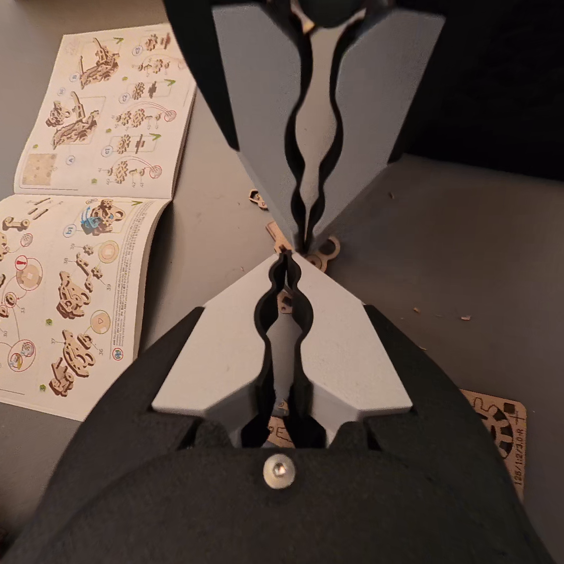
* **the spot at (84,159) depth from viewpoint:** 21.3cm
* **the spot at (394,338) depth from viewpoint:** 8.2cm
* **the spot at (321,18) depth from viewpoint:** 9.2cm
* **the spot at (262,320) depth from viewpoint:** 9.9cm
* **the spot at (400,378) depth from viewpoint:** 7.0cm
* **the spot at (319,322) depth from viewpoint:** 8.9cm
